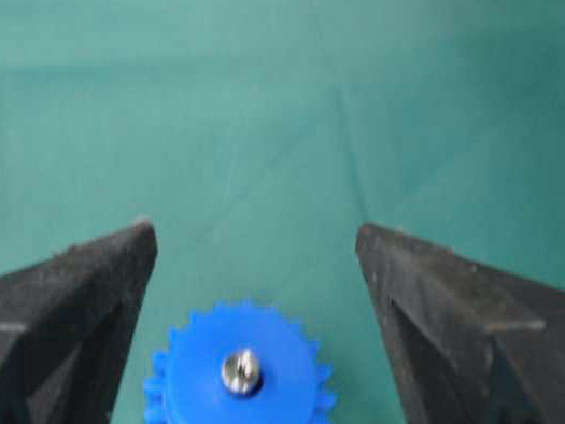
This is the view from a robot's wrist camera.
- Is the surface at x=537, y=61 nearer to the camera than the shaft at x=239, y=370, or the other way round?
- The shaft at x=239, y=370, it seems.
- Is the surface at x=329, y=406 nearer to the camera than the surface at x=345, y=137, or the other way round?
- The surface at x=329, y=406, it seems.
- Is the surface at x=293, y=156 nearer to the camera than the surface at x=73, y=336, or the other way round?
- The surface at x=73, y=336, it seems.
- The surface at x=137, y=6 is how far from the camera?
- It's 0.359m away.
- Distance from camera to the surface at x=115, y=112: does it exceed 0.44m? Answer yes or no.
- No
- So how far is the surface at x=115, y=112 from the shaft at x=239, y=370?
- Around 0.155m, point to point.
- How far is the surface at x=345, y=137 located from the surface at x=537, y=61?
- I'd say 0.119m.
